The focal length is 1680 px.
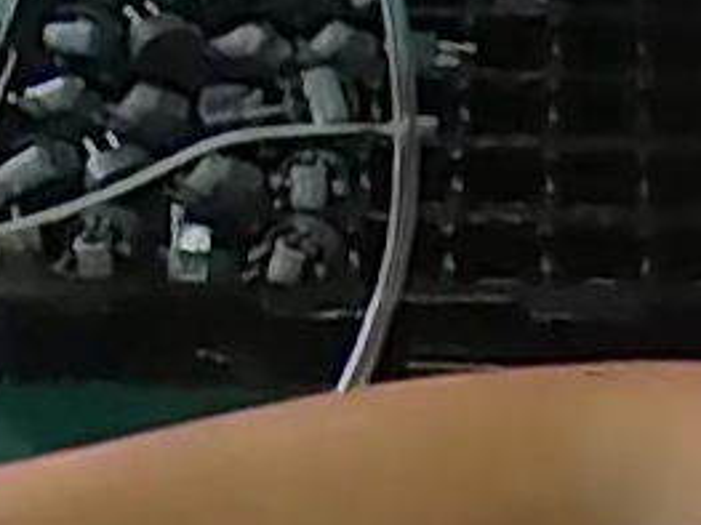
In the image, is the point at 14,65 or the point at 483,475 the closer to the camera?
the point at 483,475

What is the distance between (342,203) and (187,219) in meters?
0.053

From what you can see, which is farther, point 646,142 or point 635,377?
point 646,142

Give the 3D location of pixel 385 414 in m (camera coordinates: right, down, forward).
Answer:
(0.008, 0.035, 0.386)

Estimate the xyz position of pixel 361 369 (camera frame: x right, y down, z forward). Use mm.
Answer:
(3, 34, 532)

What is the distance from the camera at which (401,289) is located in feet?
1.755

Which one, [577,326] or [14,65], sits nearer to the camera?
[577,326]

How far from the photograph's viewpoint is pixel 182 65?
24.59 inches

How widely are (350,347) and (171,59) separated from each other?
15.3cm

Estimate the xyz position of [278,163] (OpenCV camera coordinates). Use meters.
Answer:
(-0.025, -0.034, 0.585)

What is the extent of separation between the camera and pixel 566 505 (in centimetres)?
36.2

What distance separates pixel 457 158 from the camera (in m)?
0.583

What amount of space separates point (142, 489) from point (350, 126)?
0.741 ft

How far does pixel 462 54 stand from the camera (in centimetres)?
62.2

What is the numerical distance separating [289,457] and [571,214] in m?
0.202

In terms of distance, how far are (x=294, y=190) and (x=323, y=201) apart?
0.041 ft

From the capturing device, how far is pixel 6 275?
55.5 cm

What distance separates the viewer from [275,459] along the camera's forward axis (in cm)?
38.5

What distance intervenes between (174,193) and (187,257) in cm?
3.3

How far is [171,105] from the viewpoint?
61.6 centimetres

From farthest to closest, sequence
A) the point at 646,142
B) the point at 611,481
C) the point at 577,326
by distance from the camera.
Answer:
the point at 646,142 → the point at 577,326 → the point at 611,481

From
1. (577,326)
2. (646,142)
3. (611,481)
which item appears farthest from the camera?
(646,142)

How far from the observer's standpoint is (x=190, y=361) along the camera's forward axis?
1.796 ft
